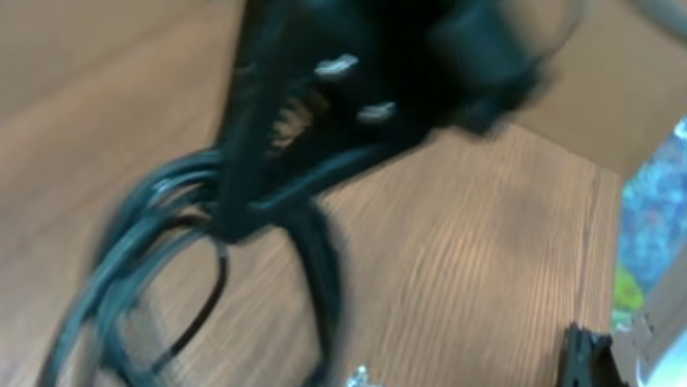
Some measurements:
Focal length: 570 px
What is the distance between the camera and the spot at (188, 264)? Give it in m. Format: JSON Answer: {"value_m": 0.622}
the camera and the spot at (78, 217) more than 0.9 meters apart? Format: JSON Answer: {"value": false}
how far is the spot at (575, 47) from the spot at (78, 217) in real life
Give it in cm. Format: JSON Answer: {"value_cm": 76.0}
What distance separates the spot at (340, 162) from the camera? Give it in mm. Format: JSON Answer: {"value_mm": 180}
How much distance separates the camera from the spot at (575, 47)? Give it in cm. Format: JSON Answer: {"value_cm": 89.7}
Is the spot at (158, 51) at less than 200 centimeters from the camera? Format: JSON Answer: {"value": true}
